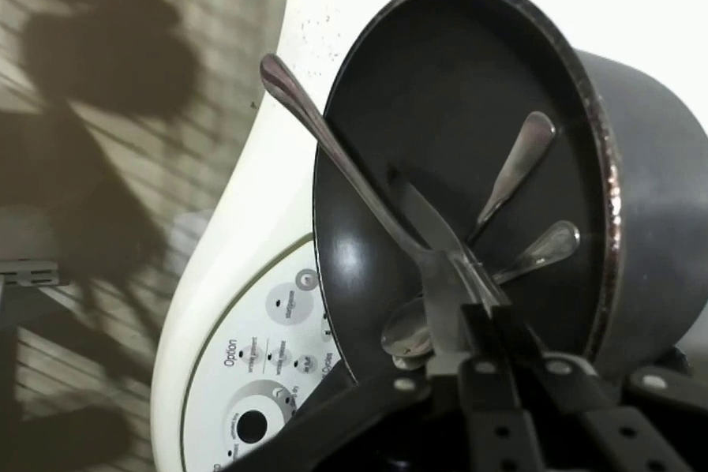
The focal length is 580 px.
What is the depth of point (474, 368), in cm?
12.7
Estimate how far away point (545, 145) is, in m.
0.235
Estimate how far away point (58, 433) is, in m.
0.717
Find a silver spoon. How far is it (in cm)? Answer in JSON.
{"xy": [537, 133], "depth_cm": 23.7}
